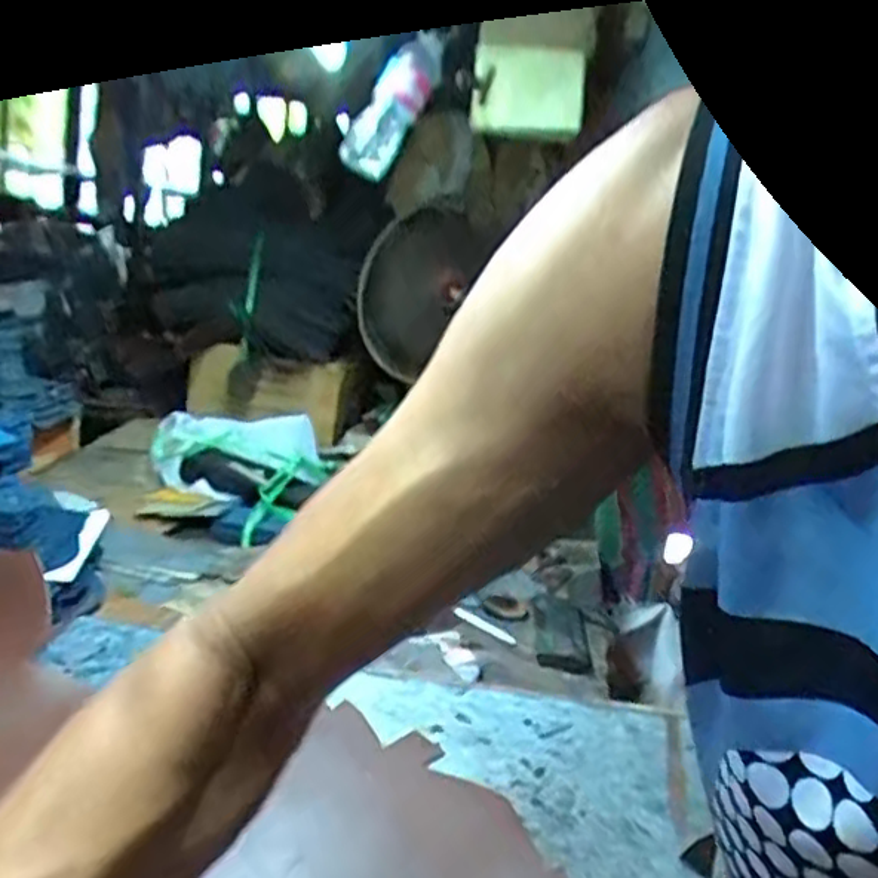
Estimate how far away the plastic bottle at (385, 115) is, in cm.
112.2
